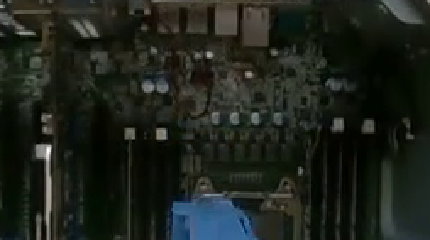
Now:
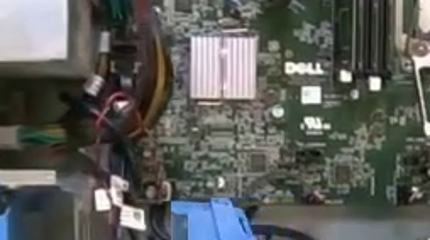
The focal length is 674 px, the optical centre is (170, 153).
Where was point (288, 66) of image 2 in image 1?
out of view
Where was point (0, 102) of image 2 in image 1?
out of view
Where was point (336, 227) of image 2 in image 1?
out of view
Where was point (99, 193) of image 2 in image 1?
out of view
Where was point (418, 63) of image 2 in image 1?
out of view
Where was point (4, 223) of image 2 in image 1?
out of view
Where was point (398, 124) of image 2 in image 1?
out of view
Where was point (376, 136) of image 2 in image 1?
out of view
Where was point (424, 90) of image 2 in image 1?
out of view
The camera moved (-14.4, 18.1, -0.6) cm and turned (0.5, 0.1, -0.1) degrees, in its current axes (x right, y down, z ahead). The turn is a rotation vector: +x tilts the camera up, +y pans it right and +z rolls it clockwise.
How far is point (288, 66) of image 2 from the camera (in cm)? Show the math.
In image 1: out of view, so can't triangulate
Depth by eye: about 46.0 cm
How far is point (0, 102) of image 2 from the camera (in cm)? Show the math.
In image 1: out of view, so can't triangulate
Depth by eye: about 38.4 cm
